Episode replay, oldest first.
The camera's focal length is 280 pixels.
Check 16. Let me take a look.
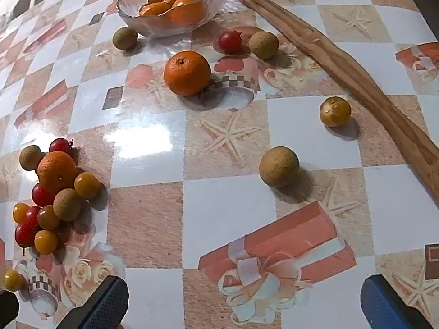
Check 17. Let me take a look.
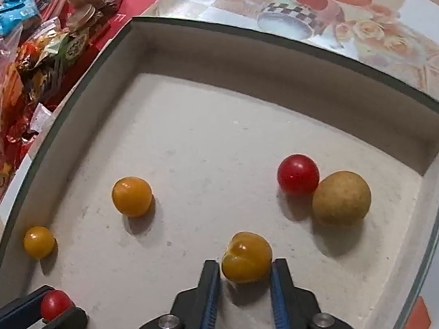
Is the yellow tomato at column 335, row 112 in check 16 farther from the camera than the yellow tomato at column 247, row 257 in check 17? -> yes
